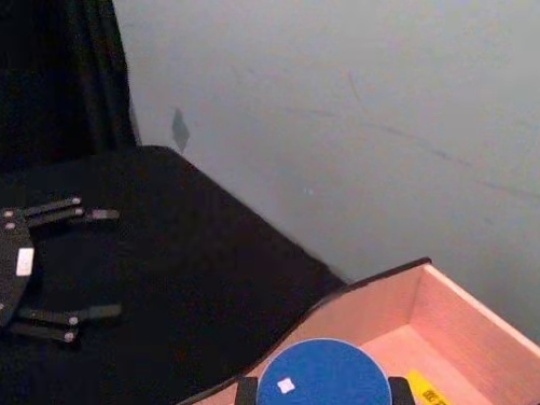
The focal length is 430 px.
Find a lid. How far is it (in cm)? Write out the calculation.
Position in the image: (324, 400)
Edge pixels: (257, 401), (391, 401)
Span in the image = 391 - 257 = 134 px
True span ≈ 4.6 cm
Depth = focal length × true span / span in the image = 430 × 4.6 / 134 = 14.8 cm
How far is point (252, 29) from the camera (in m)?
0.451
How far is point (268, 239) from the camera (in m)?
0.537
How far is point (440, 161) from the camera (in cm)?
32.4
